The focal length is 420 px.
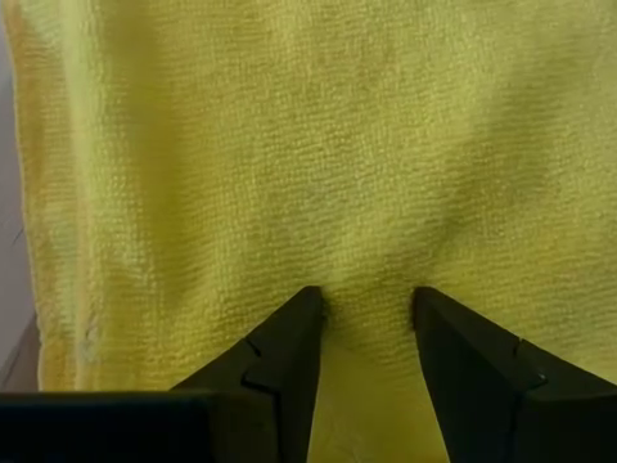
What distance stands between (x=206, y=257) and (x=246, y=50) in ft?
0.192

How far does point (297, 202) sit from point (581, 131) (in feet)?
0.273

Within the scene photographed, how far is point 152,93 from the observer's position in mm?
115

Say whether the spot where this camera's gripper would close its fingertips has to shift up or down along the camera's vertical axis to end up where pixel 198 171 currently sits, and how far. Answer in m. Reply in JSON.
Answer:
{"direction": "up", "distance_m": 0.036}

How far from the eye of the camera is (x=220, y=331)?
4.20 inches

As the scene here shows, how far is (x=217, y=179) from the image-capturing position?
0.114 meters

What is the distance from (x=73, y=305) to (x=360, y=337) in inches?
2.90

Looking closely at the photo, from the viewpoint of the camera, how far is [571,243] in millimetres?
108

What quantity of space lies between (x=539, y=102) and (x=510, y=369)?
8.5 centimetres

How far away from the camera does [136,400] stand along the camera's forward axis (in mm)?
35

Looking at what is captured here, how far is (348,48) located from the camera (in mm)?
117

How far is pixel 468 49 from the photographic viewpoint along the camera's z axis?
11.6 cm

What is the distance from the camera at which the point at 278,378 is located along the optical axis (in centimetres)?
6.1

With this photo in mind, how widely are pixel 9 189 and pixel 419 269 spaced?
0.114 meters

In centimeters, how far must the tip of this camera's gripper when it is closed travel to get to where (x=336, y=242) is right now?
2.0

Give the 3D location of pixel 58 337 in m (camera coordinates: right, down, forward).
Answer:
(-0.064, 0.027, 0.110)

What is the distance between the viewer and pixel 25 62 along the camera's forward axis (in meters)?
0.117

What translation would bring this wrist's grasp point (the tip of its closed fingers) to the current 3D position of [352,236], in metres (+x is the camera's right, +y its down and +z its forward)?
(-0.006, -0.019, 0.001)

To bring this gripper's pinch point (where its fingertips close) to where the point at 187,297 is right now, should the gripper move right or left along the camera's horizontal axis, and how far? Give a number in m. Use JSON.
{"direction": "left", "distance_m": 0.048}

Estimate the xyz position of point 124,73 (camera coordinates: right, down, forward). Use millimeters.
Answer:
(-49, -42, 113)

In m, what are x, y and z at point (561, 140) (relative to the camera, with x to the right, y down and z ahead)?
(0.071, -0.026, 0.113)

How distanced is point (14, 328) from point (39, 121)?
0.056m
